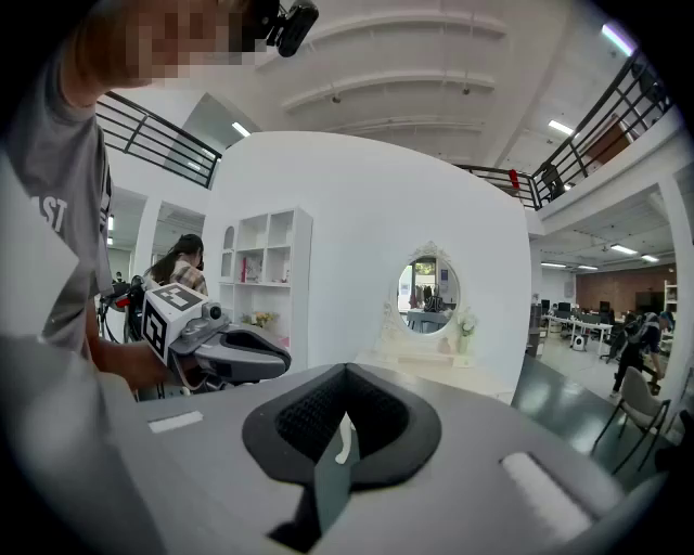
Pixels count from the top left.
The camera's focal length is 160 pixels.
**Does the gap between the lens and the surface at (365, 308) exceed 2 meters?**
No

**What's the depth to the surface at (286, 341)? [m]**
1.236 meters

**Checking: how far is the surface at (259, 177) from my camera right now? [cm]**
169.6 centimeters

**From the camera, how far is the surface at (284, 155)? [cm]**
160.2 centimeters

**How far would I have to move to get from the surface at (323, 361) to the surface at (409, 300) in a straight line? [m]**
0.896 meters

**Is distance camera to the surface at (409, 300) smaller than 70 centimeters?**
No

